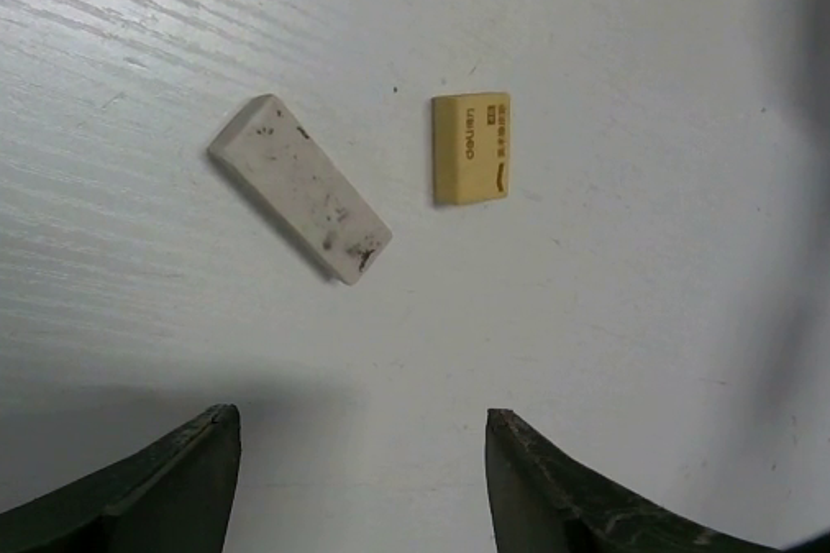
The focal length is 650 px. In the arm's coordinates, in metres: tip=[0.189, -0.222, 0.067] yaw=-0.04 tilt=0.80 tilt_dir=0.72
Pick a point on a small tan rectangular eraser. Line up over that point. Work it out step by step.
Small tan rectangular eraser: at (469, 122)
Where the gripper would land: (256, 353)
Error right in the picture: about 0.067 m
Error up in the picture: about 0.064 m
Picture right, in the arm's axes = (cos(yaw), sin(yaw)) = (cos(-0.04), sin(-0.04)) = (0.999, -0.040)
Picture up, in the arm's axes = (-sin(yaw), cos(yaw)) = (0.040, 0.999)
Move = error right * picture right + error up * picture up = 0.067 * (0.999, -0.040) + 0.064 * (0.040, 0.999) = (0.069, 0.061) m
Goal = tip + move = (0.189, -0.222) + (0.069, 0.061) = (0.258, -0.161) m
Length of the move = sqrt(0.069^2 + 0.061^2) = 0.092 m
Already lined up (within 0.02 m)? 0.092 >= 0.02, so no
